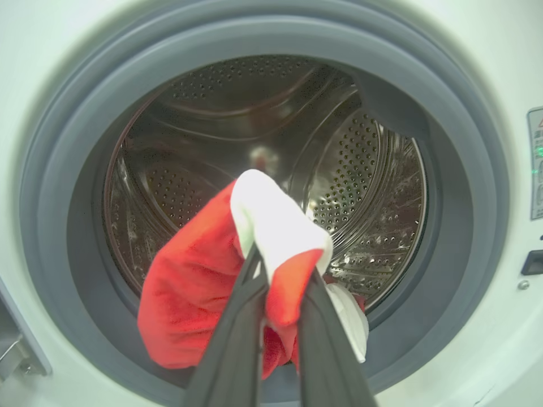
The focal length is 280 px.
Q1. How long would a straight line from the spot at pixel <354, 48> to the spot at pixel <22, 148> be?
a. 0.095 m b. 0.054 m c. 0.167 m
A1. c

Q2. From this vantage point, how far off is the spot at pixel <35, 300>?
a. 0.315 m b. 0.176 m c. 0.566 m
A2. b

Q3. Please report the distance between the lens and the spot at pixel <354, 48>.
a. 0.065 m b. 0.118 m
A3. b

